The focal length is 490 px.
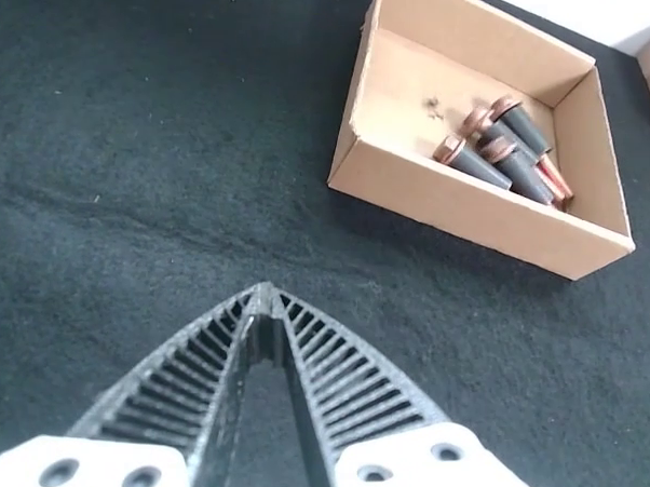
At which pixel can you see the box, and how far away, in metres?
(409, 66), 0.313 metres

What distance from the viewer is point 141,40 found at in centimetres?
23.3

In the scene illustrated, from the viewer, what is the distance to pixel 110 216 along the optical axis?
0.183 m

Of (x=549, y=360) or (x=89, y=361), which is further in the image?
(x=549, y=360)

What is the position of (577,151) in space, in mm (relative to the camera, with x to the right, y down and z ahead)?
(159, -58, 315)

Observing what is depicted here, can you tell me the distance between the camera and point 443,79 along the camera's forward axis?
321 mm

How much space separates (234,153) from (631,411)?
219mm

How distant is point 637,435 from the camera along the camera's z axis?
0.752 feet

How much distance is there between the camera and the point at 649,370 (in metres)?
0.251

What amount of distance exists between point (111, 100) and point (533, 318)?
0.219 metres

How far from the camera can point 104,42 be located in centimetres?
22.4

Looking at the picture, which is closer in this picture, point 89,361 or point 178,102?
point 89,361

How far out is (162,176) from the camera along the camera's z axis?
0.200 meters

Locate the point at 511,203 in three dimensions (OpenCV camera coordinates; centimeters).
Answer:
(8.6, -1.8, 22.9)

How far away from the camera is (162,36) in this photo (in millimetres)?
239

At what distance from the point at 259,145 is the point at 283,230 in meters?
0.046

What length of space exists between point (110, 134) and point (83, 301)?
2.90 inches
